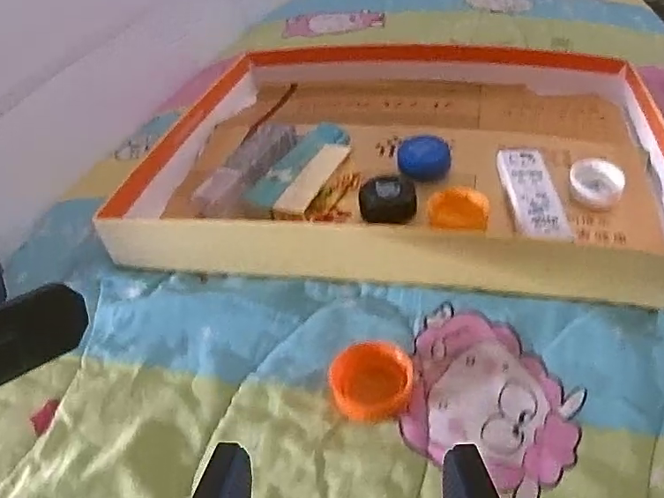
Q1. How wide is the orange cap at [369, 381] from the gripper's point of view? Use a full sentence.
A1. The estimated width of the orange cap at [369, 381] is 1.3 inches.

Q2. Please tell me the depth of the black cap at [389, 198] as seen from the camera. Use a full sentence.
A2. From where the picture was taken, the black cap at [389, 198] is about 10.5 inches away.

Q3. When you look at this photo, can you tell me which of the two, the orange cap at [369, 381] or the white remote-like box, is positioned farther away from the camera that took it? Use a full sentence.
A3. Measured from the camera, the farther of the orange cap at [369, 381] and the white remote-like box is the white remote-like box.

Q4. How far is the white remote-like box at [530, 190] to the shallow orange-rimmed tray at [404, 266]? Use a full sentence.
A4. The Euclidean distance from the white remote-like box to the shallow orange-rimmed tray measures 3.3 inches.

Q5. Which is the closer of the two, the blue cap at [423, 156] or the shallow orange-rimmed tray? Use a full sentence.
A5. From the camera's viewpoint, the closer of the blue cap at [423, 156] and the shallow orange-rimmed tray is the shallow orange-rimmed tray.

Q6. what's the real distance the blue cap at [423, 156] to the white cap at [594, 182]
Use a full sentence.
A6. The direct distance between the blue cap at [423, 156] and the white cap at [594, 182] works out to 3.7 inches.

